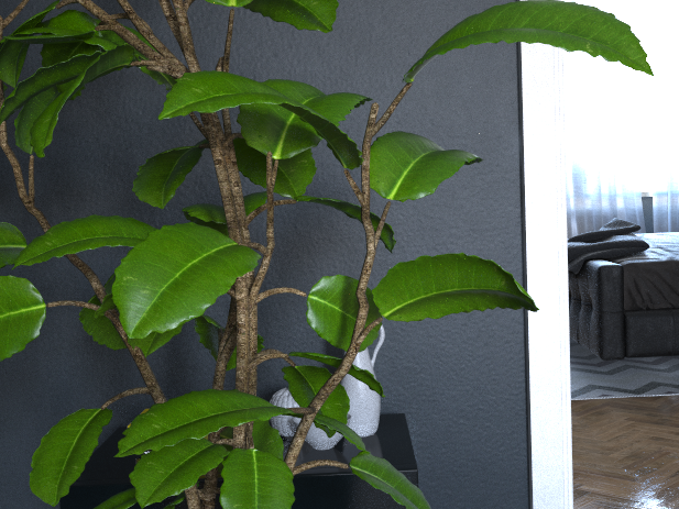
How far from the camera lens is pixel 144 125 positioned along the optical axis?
228cm

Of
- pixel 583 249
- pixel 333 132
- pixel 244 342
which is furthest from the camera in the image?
pixel 583 249

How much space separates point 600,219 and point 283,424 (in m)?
5.14

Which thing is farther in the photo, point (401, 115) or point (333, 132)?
point (401, 115)

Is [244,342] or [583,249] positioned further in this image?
[583,249]

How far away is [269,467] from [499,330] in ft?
4.09

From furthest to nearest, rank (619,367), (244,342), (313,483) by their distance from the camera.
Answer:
(619,367)
(313,483)
(244,342)

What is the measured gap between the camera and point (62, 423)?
1.34 m

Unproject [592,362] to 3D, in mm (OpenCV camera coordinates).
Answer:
(1276, 544, 4840)

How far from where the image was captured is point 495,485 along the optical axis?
2.33 meters

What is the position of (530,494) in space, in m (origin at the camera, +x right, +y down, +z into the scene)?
(0.46, 0.58, 2.32)

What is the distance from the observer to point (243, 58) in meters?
2.27

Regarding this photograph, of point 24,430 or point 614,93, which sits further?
point 614,93

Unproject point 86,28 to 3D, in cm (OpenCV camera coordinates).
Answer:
(-32, -29, 126)

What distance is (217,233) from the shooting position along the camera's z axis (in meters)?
1.11

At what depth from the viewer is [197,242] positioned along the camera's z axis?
1070 mm

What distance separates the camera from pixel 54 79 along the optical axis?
1.17 m

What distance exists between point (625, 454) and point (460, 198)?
1368mm

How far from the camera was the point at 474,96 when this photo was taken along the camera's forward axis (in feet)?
7.45

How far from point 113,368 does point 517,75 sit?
117cm

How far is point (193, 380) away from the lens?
2.32 meters

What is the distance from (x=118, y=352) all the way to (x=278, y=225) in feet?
1.56

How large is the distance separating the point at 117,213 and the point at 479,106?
2.87 ft
